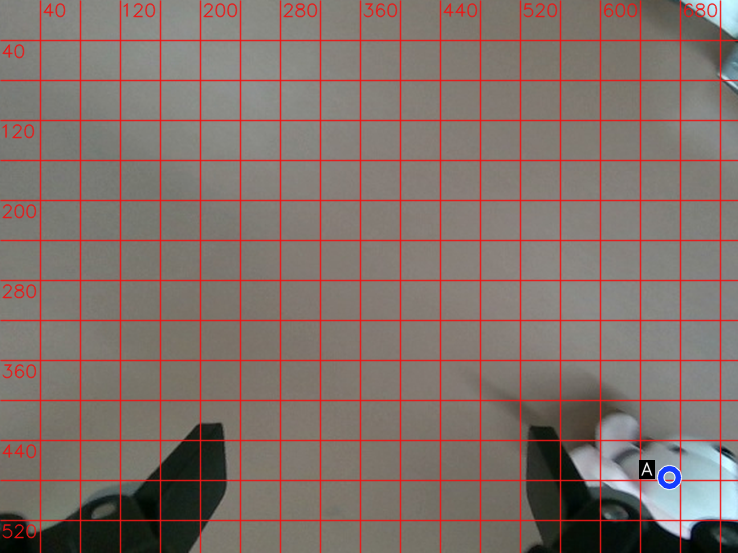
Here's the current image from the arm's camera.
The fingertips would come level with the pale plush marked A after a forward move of 261 millimeters.
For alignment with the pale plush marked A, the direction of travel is right.
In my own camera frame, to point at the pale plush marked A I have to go down.
